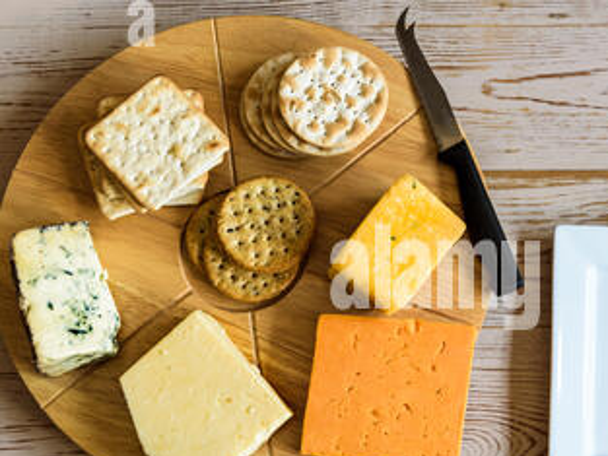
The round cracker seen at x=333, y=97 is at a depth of 30.1 in.
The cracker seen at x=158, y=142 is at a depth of 29.7 in.
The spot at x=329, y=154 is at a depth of 30.3 in.
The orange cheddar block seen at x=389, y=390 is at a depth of 30.1 in.
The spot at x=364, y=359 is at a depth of 30.1 in.
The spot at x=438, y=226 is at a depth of 30.3 in.
